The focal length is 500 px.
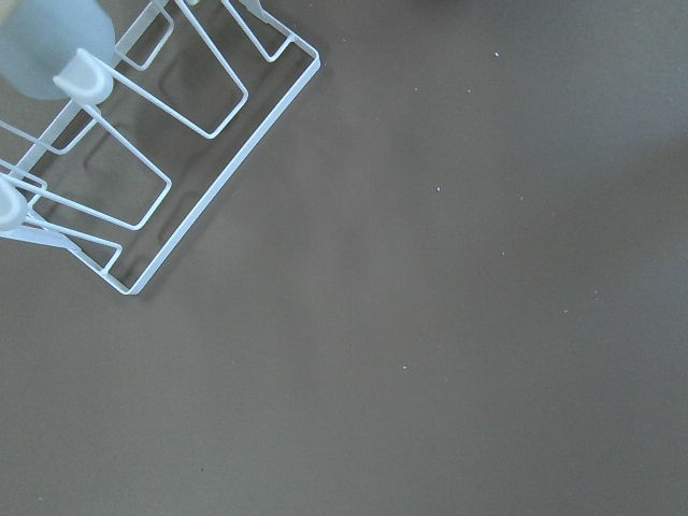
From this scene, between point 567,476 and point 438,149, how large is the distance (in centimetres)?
24.7

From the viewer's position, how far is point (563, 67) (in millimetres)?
368

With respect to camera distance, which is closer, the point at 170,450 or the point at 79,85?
the point at 79,85

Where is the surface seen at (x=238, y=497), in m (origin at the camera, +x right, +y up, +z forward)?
(-0.075, -0.167, 0.354)

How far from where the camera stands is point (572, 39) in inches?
14.55

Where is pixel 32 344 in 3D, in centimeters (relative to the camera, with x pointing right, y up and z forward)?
(-23.0, -6.2, 36.8)

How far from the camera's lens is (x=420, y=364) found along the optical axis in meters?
0.355

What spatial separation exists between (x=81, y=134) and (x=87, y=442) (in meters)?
0.227

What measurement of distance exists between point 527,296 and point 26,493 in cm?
38.9

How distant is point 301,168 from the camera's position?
37.0cm

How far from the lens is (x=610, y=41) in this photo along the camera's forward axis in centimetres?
36.8

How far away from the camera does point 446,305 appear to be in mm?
358

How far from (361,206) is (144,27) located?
8.50 inches

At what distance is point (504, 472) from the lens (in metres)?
0.347

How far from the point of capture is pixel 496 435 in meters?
0.350

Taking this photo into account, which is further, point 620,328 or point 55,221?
point 55,221

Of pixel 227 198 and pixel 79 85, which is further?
pixel 227 198

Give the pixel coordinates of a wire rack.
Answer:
(168, 182)
